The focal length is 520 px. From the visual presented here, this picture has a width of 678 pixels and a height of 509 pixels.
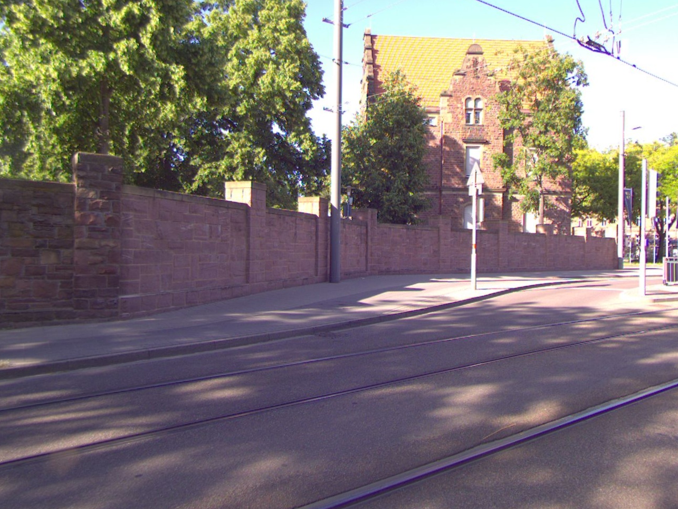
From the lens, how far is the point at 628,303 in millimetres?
13665

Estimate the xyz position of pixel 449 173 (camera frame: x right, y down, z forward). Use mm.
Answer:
(9253, -6462, 43296)

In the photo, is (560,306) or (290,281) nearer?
(560,306)

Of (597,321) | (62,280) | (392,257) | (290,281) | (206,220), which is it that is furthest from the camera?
(392,257)

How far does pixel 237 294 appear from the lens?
12.1 m

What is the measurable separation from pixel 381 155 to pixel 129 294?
18.5m

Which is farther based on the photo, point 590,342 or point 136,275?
point 136,275

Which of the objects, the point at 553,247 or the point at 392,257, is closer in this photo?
the point at 392,257

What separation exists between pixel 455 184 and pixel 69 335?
38475 millimetres

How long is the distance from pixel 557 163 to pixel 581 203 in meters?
24.1

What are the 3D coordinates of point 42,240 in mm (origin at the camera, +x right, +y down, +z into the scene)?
(-4884, -224, 8562)

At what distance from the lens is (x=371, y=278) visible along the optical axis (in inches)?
703

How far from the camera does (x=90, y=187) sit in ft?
28.9

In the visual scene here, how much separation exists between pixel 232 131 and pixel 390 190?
1239 cm

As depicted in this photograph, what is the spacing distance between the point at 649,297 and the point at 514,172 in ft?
100

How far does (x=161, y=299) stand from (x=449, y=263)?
17.3 metres

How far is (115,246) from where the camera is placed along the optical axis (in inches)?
359

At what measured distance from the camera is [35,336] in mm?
7416

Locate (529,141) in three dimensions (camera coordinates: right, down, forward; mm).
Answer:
(16228, -9261, 44020)

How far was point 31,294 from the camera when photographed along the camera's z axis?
335 inches

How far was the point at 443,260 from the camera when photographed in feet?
80.6

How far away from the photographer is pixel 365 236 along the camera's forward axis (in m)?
21.0

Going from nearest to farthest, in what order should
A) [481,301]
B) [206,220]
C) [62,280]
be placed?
[62,280], [206,220], [481,301]
